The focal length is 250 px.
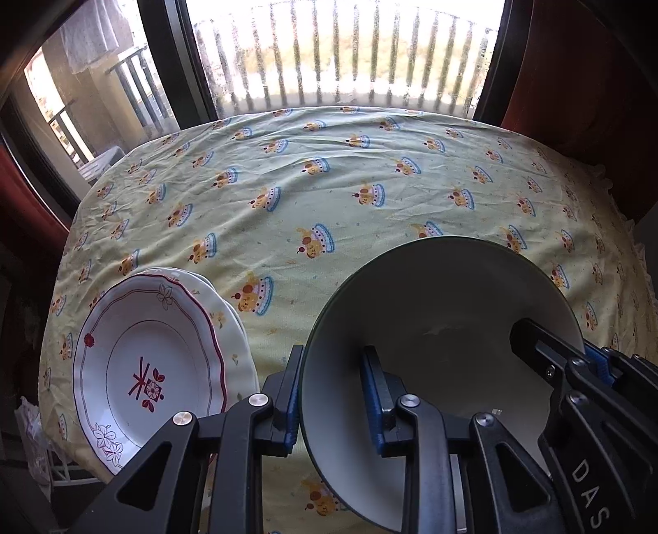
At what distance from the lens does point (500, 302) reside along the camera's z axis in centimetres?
10.8

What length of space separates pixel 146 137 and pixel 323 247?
2.713 metres

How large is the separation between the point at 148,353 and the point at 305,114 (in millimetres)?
412

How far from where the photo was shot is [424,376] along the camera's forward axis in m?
0.125

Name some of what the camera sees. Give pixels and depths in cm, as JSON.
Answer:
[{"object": "pale yellow cloth", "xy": [370, 173], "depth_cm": 28.4}, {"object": "grey-green bowl", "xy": [444, 328], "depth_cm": 12.6}]

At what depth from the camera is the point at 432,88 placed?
1.452 meters

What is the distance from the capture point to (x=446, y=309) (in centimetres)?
12.3

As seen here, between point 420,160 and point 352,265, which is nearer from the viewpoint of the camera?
point 352,265

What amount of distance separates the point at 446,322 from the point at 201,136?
18.32 inches

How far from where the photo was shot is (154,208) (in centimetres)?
27.6

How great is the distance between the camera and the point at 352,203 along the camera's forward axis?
0.264 metres

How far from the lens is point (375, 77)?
1.436 meters

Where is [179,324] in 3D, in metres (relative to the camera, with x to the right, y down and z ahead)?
(-0.116, 0.028, 0.167)

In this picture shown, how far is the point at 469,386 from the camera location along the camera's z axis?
0.118 meters

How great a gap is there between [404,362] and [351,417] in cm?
4.4

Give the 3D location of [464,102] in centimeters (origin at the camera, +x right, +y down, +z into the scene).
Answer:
(113.8, -157.8, 150.1)

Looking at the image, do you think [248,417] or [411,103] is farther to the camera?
[411,103]

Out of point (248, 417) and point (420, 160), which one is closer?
point (248, 417)
